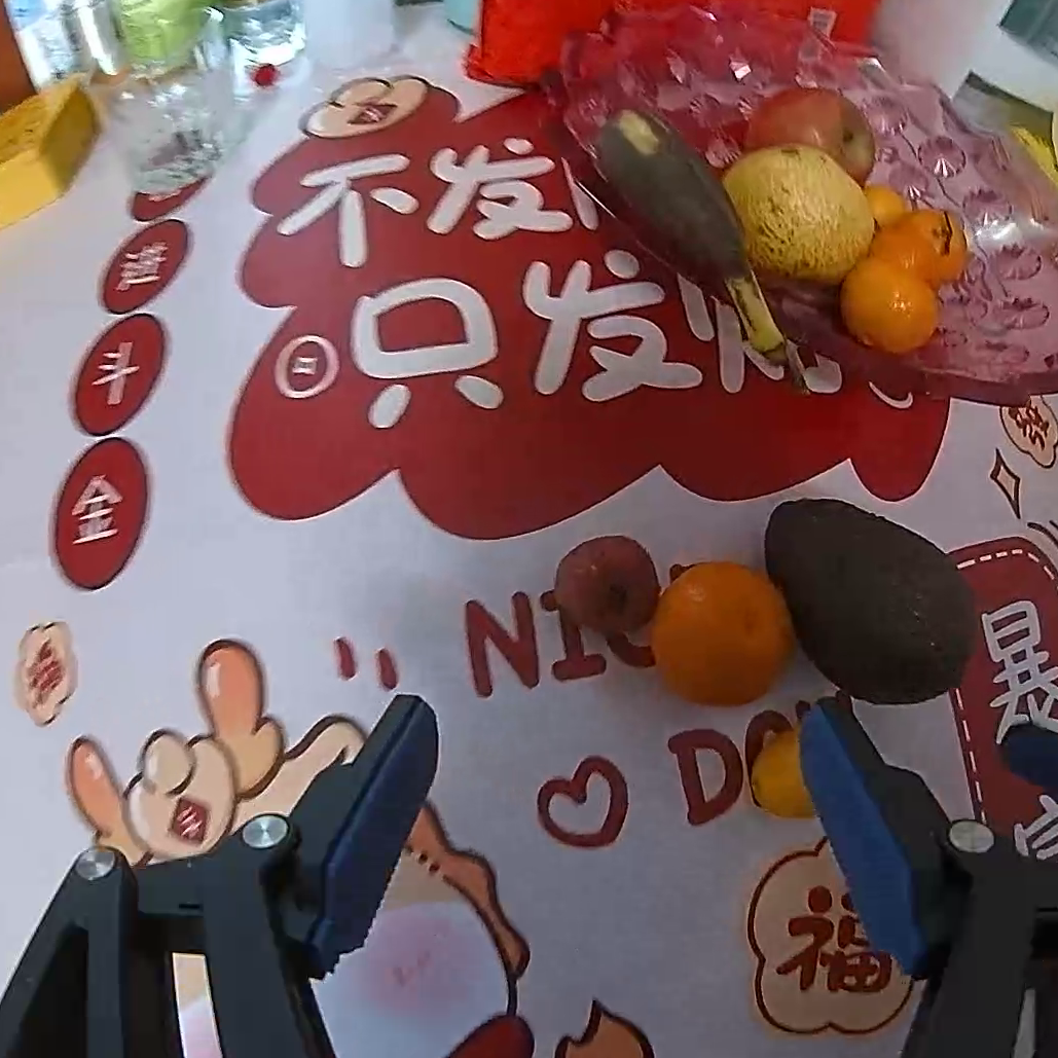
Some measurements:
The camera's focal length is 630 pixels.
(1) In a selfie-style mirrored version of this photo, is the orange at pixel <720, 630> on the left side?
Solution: yes
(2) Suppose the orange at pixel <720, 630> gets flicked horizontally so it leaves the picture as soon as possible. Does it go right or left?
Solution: right
